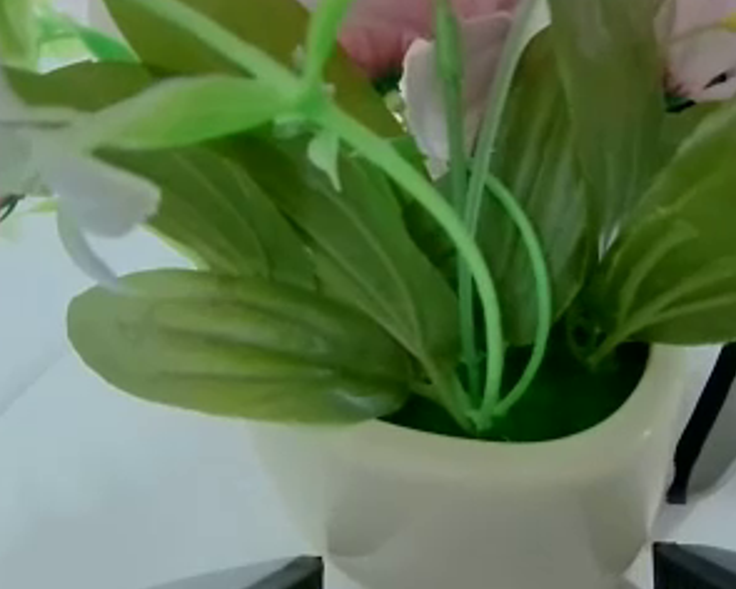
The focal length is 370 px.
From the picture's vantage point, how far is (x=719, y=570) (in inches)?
1.96

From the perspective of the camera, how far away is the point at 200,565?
12.5 cm

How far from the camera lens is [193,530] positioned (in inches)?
5.10

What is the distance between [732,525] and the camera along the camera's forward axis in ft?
0.245
